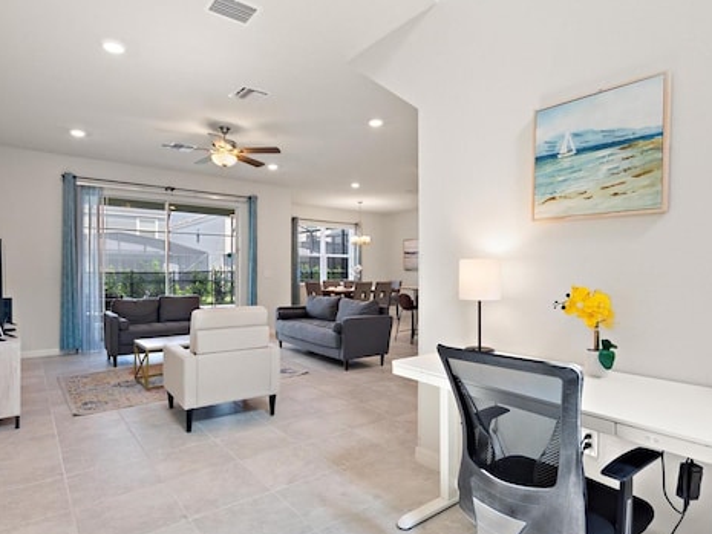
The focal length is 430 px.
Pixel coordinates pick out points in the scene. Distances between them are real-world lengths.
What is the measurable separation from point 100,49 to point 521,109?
3.13m

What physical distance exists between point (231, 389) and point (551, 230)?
264 cm

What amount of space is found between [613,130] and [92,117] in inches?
198

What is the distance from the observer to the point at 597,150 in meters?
2.09

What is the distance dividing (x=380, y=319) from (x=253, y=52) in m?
3.46

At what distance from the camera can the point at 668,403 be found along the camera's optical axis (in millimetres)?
1598

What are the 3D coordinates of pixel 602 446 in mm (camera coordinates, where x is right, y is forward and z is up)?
(1164, 2051, -849)

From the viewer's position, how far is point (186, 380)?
3.25 m

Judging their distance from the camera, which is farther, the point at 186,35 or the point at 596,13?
the point at 186,35

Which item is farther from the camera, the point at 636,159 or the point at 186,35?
the point at 186,35

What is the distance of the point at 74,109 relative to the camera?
4.54 metres

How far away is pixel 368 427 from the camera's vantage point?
11.3ft

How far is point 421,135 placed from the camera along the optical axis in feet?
9.82

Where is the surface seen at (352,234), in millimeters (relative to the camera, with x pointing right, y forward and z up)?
(-95, 11884, 877)

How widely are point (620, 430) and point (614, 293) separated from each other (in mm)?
781

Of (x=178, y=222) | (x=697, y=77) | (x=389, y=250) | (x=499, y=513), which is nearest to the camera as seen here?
(x=499, y=513)

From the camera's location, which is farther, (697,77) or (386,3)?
(386,3)

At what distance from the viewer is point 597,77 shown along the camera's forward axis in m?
2.10

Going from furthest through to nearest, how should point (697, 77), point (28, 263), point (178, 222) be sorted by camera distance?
point (178, 222) > point (28, 263) > point (697, 77)

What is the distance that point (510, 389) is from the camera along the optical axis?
1418 mm

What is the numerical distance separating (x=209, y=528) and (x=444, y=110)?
8.98 feet

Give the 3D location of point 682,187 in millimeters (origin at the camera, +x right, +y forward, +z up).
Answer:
(1355, 1817, 330)

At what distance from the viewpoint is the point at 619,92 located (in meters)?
2.01
